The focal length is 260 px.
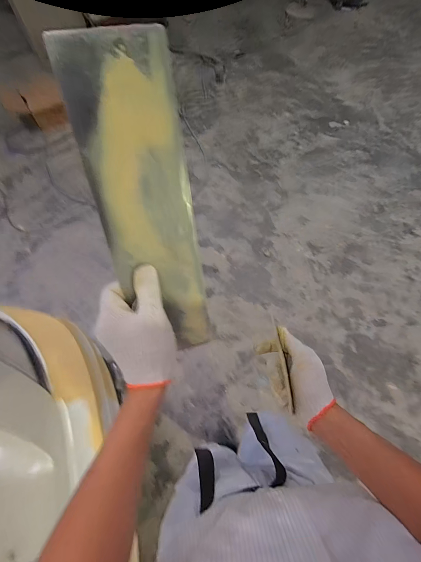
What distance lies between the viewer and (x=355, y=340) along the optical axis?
153.8cm

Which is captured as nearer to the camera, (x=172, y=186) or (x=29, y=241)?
(x=172, y=186)

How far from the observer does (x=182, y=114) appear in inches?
87.16

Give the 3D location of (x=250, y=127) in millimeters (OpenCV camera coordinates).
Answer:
(351, -1330, 2291)

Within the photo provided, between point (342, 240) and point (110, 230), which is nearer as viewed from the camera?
point (110, 230)

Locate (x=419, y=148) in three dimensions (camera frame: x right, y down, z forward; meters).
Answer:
(1.687, -1.068, 2.134)

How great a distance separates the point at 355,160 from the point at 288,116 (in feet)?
2.378

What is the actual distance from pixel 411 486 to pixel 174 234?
39.2 cm

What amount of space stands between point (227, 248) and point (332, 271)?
699 mm

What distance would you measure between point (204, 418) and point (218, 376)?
0.212 m

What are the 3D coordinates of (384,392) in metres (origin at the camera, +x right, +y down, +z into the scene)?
(0.931, 0.595, 1.408)

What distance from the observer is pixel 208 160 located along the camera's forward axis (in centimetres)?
205.7

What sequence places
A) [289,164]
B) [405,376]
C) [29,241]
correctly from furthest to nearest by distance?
[289,164] > [29,241] > [405,376]

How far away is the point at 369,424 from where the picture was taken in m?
1.383

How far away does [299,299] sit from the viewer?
161.7 centimetres

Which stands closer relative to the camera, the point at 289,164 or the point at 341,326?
the point at 341,326

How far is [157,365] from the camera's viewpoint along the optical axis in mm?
287

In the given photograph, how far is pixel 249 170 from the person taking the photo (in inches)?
80.14

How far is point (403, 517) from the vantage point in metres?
0.303

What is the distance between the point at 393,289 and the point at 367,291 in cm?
18.7

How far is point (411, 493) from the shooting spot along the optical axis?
295 mm

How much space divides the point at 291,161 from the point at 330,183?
341 mm

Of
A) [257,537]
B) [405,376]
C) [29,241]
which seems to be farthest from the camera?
[29,241]
